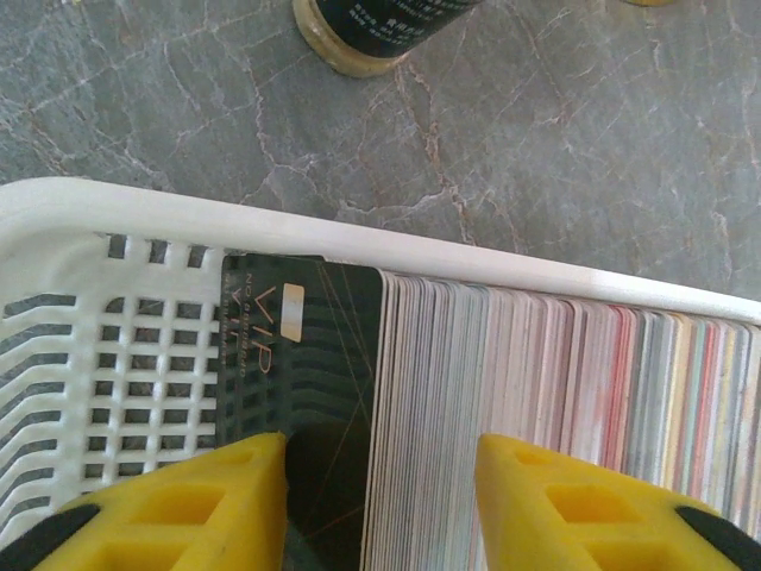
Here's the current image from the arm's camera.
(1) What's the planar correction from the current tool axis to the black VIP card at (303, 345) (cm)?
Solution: 1.7 cm to the left, then 2.0 cm up.
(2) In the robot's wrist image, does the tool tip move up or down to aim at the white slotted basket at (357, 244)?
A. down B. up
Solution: B
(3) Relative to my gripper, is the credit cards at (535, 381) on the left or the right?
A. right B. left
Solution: A
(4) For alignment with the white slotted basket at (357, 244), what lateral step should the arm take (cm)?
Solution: 0.7 cm to the left.
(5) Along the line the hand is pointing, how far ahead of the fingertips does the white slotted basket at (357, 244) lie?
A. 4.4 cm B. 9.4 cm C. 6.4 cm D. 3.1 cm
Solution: D
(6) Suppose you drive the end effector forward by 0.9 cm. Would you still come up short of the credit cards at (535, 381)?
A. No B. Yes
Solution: B
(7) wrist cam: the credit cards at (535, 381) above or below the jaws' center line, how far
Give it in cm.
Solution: 0.2 cm up.
